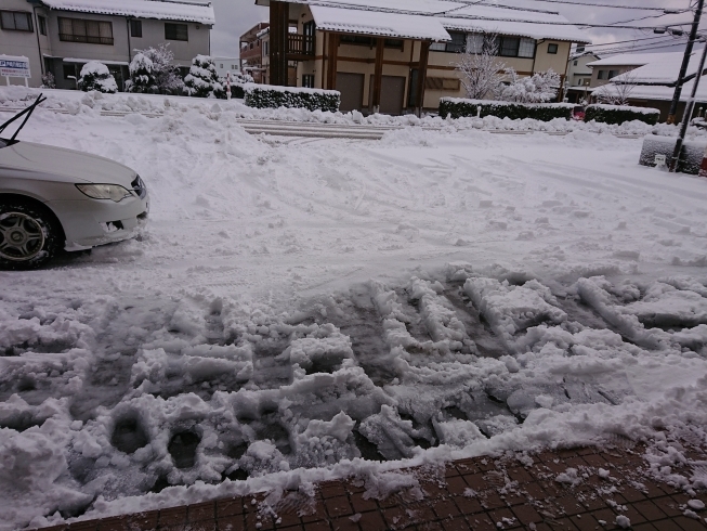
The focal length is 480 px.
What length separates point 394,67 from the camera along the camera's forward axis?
30953 millimetres

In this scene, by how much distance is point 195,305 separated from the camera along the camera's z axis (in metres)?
4.32

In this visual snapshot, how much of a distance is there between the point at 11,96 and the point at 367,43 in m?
20.2

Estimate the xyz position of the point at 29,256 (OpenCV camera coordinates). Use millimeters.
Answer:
(-3171, -90, 4691)

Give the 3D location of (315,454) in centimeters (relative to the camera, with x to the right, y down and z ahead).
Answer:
(-22, 109, 275)

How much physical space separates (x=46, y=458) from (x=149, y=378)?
0.85 meters

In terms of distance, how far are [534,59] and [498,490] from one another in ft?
125

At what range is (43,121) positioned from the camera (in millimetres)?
10250

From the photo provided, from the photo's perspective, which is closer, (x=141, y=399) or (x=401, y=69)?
(x=141, y=399)

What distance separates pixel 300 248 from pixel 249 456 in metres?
3.26

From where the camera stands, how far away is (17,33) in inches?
1153

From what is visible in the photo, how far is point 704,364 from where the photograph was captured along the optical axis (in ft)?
11.8

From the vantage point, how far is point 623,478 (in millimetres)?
2529

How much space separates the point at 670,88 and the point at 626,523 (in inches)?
1858

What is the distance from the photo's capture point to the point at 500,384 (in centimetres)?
349

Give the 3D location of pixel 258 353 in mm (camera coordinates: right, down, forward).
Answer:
(-740, 686, 3721)

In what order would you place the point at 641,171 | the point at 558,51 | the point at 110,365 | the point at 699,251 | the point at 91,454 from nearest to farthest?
the point at 91,454, the point at 110,365, the point at 699,251, the point at 641,171, the point at 558,51

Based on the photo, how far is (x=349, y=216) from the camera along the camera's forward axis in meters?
7.09

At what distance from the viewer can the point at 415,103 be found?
3147 cm

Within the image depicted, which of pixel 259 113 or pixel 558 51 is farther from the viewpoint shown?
pixel 558 51

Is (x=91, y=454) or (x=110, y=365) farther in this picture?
(x=110, y=365)

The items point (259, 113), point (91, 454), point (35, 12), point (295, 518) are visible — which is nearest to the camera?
point (295, 518)

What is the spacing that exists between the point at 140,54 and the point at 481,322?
102ft
